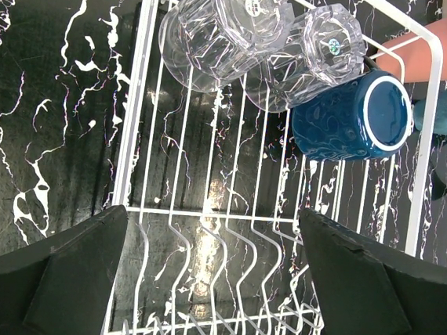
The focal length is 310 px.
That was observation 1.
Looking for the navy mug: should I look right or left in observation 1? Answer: right
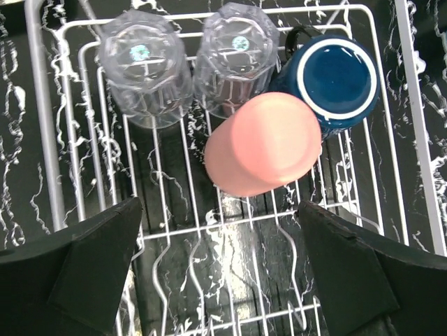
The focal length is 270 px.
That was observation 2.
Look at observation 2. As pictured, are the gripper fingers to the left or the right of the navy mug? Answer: left
